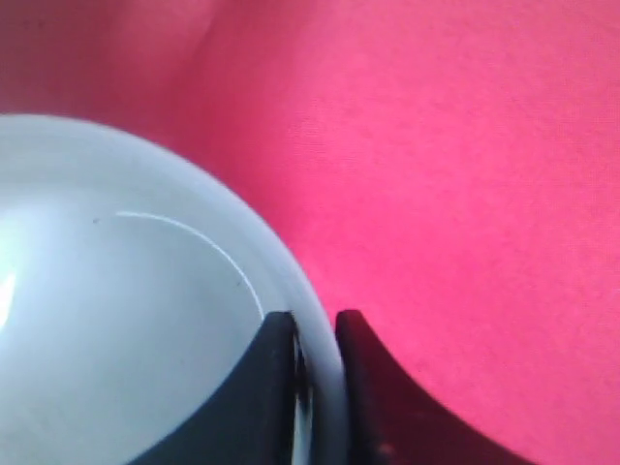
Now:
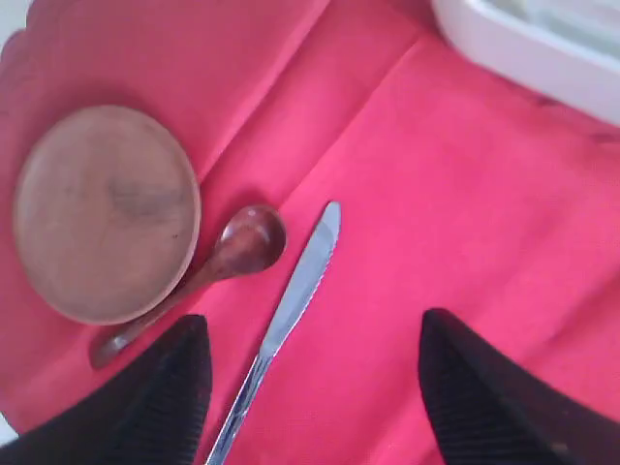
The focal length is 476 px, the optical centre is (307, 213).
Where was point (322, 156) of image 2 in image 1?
out of view
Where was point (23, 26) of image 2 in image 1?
out of view
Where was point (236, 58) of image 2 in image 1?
out of view
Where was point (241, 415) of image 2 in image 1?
out of view
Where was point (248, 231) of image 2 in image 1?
out of view
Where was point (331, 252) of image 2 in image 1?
out of view
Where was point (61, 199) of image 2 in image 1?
out of view
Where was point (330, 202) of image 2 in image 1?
out of view
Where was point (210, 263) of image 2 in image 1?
out of view
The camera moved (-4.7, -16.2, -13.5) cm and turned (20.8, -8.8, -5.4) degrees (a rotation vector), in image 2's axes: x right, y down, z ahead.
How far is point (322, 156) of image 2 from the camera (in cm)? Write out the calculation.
In image 1: out of view, so can't triangulate
Estimated depth ≈ 29.4 cm
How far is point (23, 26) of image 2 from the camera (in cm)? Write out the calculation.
In image 1: out of view, so can't triangulate
Estimated depth ≈ 37.6 cm
